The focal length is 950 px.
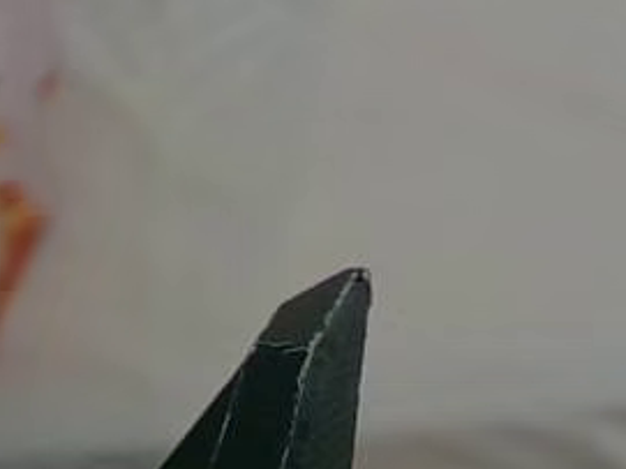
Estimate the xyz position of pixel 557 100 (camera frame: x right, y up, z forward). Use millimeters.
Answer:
(100, 55, 371)

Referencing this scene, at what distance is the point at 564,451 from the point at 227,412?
0.235m

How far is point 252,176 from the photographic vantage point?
1.182ft

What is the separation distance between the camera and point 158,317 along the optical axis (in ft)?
1.078

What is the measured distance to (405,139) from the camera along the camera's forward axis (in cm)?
36.6

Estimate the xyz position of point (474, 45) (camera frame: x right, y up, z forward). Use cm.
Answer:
(6.9, 8.1, 39.2)

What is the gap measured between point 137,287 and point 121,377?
3.4 cm

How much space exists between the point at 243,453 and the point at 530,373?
24.1cm

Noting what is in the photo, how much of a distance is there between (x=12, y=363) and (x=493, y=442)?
15.8 centimetres

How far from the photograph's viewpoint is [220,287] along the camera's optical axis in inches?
13.13

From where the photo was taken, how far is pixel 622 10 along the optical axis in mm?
397

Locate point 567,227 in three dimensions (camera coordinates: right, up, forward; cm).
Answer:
(9.3, 0.2, 33.6)

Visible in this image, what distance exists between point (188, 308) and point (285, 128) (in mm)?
86

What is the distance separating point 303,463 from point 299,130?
0.294m

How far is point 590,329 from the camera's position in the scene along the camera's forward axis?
313mm

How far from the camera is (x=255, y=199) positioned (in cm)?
35.4

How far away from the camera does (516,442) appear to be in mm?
298

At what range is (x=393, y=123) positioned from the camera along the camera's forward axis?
371 millimetres
